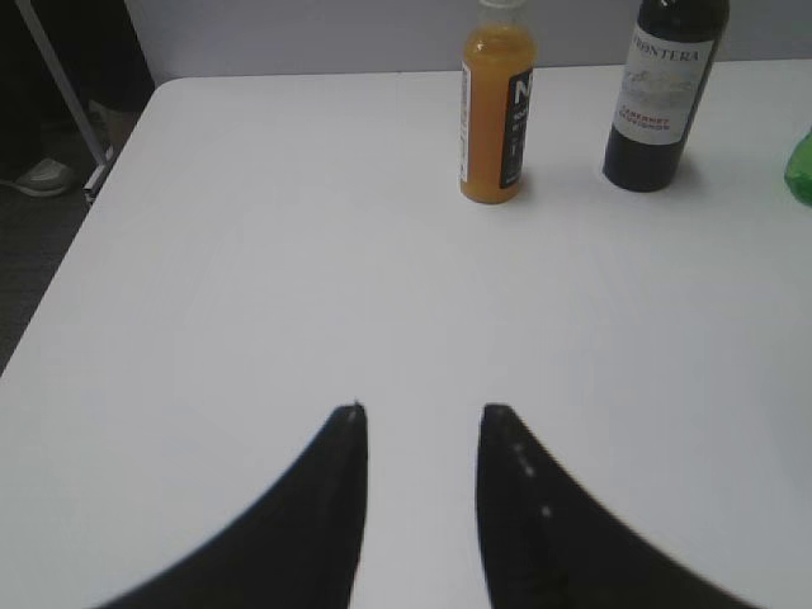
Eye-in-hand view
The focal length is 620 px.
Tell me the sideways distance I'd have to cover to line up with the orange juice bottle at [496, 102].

Right: 5.7 centimeters

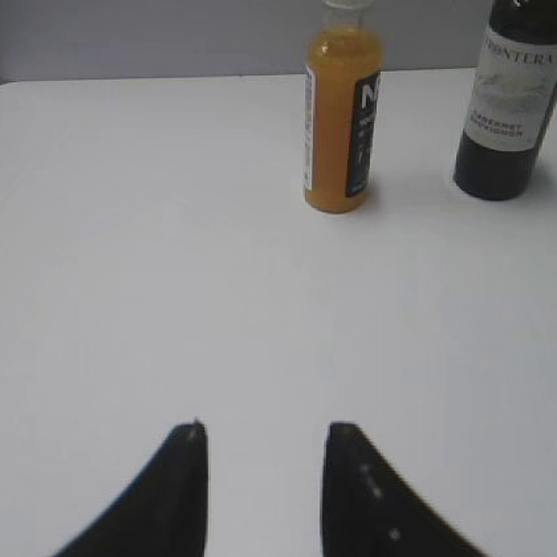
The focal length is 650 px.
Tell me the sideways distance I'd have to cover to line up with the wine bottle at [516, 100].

Right: 17.6 centimeters

